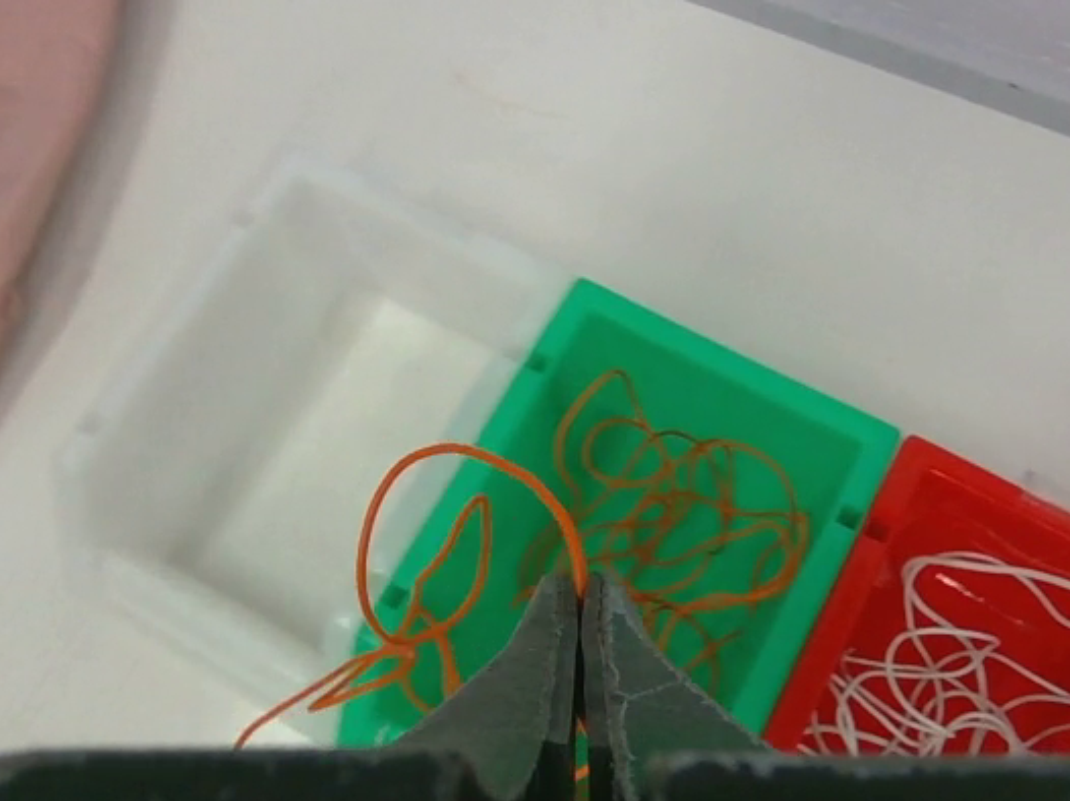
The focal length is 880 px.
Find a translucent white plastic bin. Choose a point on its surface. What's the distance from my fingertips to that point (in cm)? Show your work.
Where the fingertips would meet: pixel (579, 590), depth ~ 15.0 cm
Translucent white plastic bin: pixel (344, 340), depth ~ 38.1 cm
Forward = object depth - fingertip depth = 38.1 - 15.0 = 23.1 cm
Right of the fingertips ~ -10.4 cm
Down from the fingertips ~ -8.2 cm
Distance = sqrt(forward**2 + right**2 + down**2) = sqrt(23.1**2 + (-10.4)**2 + (-8.2)**2) = 26.6 cm
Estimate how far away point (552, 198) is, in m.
0.40
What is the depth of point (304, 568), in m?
0.35
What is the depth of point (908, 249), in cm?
38.8
